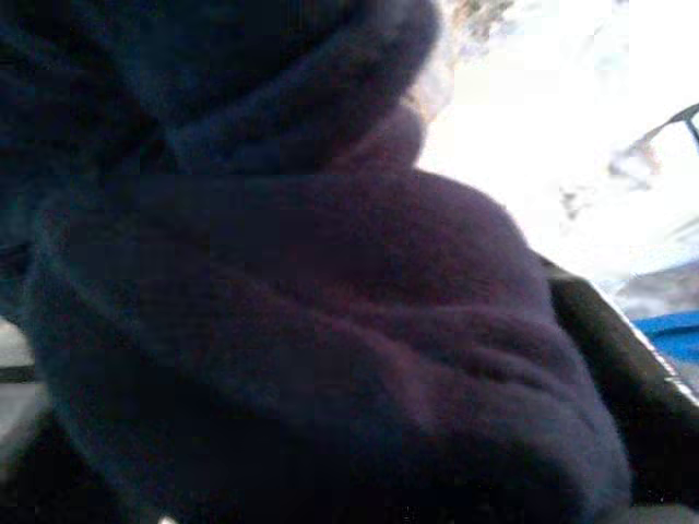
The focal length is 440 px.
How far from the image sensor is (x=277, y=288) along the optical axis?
0.176 feet

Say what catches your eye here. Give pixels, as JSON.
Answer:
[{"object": "navy fabric", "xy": [306, 329]}]

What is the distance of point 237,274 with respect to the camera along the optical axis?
54mm

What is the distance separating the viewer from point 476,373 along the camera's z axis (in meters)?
0.053

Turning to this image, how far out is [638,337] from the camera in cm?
6.3

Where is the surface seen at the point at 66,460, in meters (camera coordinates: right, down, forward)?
(-0.039, 0.028, 0.061)

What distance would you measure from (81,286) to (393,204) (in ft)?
0.133

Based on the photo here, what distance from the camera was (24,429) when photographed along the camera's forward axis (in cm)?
6.1

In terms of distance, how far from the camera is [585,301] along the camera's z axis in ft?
0.221

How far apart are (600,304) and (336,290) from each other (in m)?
0.042

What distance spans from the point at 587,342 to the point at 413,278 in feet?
0.099

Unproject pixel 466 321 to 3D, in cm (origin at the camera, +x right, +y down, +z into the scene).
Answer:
(1.4, 0.8, 5.2)

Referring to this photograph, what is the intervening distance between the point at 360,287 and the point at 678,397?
0.139 feet

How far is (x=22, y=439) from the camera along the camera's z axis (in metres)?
0.060

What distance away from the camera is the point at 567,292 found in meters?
0.069
